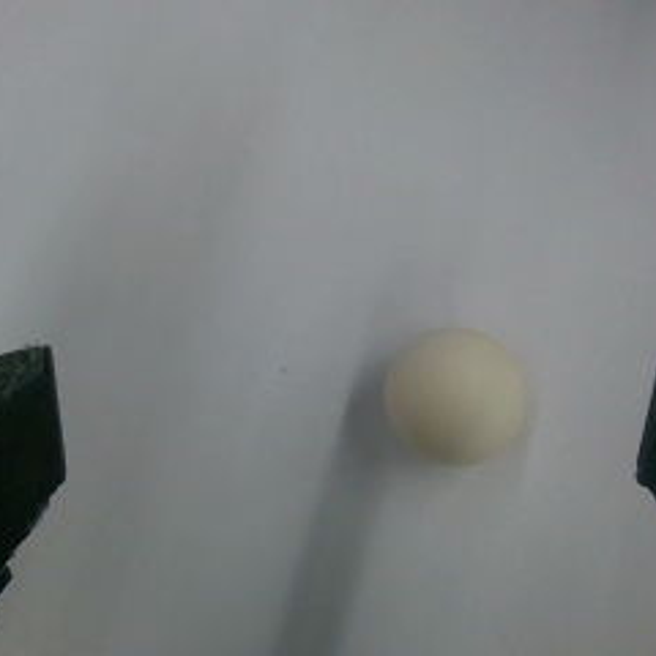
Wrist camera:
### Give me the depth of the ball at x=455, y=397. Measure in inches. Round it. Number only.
6

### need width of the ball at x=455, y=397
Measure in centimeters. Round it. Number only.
4

